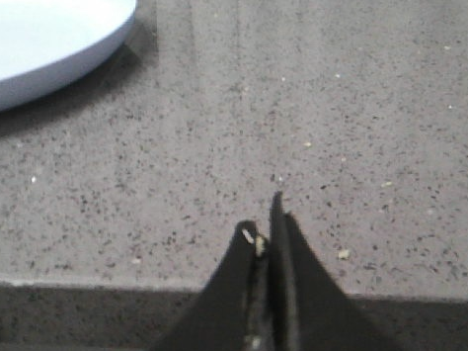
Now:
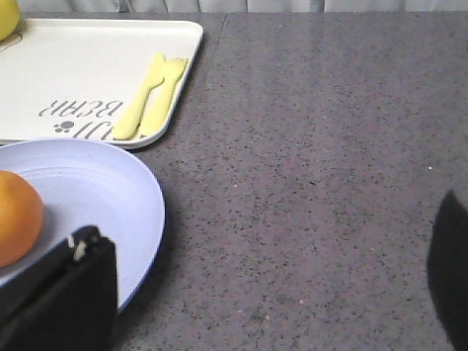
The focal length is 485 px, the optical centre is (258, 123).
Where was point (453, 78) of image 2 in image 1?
out of view
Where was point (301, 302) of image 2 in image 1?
[284, 80]
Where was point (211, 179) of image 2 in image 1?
[191, 13]
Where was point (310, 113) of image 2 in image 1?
out of view
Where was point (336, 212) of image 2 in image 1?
[322, 30]
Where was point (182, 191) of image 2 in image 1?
[159, 19]
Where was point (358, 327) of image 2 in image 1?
[345, 95]
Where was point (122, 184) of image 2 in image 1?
[95, 5]
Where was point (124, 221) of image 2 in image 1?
[95, 31]
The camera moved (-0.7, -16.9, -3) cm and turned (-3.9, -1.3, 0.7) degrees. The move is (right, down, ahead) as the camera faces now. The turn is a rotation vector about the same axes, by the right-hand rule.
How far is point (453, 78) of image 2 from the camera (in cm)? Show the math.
Match in image 1: out of view, so can't triangulate
Depth by eye ≈ 55.3 cm
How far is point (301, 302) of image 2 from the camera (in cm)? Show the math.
Match in image 1: (284, 80)
Lens distortion: small
With the camera's turn undone = (284, 80) rotated by (3.9, 1.3, -0.7) degrees = (295, 46)
Parallax in y = 46 - 302 = -256 px
Pixels from centre = 46 - 123 = -77 px
Depth = (focal length × move down - pixels from centre × move ahead) / parallax = (485 × (-16.9) - (-77) × (-3)) / (-256) = (-8196.5 - 231) / (-256) = -8427.5 / (-256) = 32.9 cm
